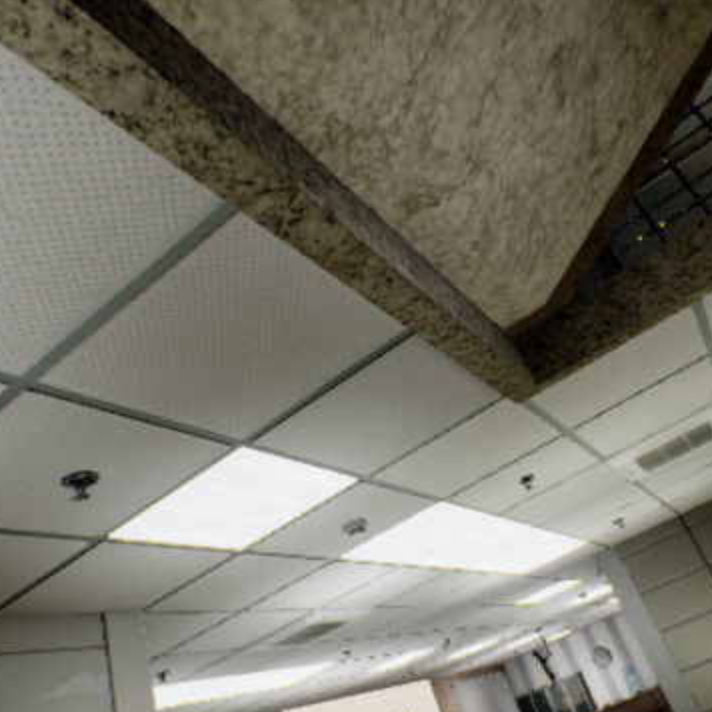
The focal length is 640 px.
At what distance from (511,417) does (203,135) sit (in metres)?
2.57

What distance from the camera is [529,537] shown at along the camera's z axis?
6251 millimetres

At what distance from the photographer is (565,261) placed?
3095 mm

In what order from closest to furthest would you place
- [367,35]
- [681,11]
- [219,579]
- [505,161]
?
[367,35]
[505,161]
[681,11]
[219,579]

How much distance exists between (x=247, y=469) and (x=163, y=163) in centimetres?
181

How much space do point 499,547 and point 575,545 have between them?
1.71 metres

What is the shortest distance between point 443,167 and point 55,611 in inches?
136

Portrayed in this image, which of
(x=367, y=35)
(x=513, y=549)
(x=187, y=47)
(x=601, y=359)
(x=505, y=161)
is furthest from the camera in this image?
(x=513, y=549)

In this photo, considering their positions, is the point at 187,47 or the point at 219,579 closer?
the point at 187,47

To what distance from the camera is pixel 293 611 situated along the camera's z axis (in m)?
5.70

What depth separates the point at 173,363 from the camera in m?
2.31

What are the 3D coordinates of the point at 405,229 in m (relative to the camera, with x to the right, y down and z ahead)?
(0.19, -0.47, 2.42)

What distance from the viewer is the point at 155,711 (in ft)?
13.3

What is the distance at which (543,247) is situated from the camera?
291 centimetres

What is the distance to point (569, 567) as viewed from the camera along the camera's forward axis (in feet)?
28.0

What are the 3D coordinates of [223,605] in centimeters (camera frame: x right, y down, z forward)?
(-100, 192, 488)

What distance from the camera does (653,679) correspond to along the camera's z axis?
17372mm

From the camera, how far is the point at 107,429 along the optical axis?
8.25 ft

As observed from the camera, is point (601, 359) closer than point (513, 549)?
Yes

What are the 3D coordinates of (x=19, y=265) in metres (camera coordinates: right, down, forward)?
(-0.88, -0.23, 1.78)

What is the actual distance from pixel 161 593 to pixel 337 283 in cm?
296

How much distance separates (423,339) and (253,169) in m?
1.22

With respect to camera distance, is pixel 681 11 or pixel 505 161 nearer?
pixel 505 161
